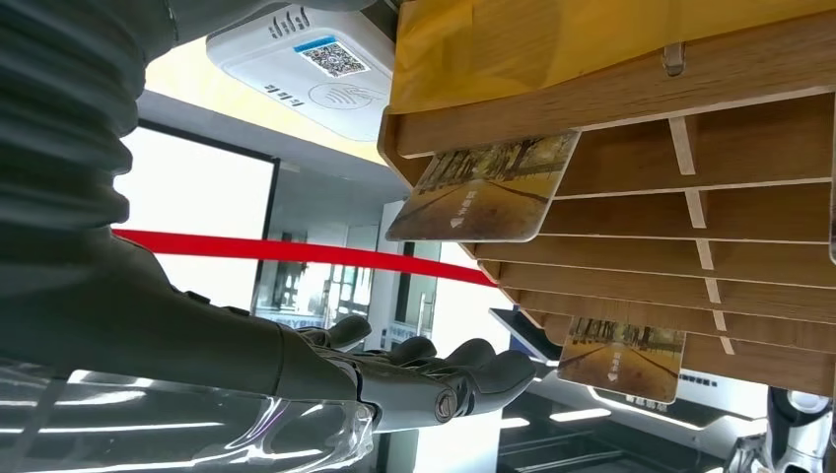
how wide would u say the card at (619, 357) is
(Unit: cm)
3.2
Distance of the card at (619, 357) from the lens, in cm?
20.0
